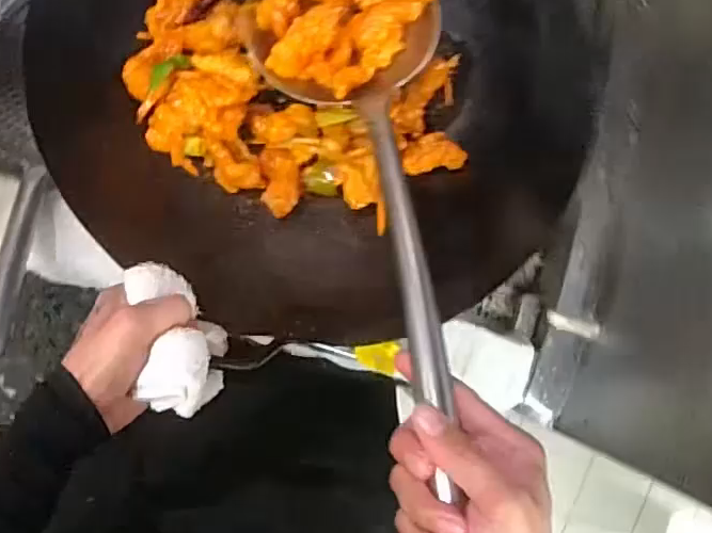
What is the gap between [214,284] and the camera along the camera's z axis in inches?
19.09

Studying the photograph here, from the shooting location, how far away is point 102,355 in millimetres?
379

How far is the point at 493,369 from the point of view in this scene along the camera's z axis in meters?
0.777

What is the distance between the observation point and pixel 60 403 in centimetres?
37.8

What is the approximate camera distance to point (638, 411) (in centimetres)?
84.1

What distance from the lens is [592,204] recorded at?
0.807 meters

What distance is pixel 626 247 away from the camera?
2.694 ft

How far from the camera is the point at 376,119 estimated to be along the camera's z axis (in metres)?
0.472

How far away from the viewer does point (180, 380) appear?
15.24 inches
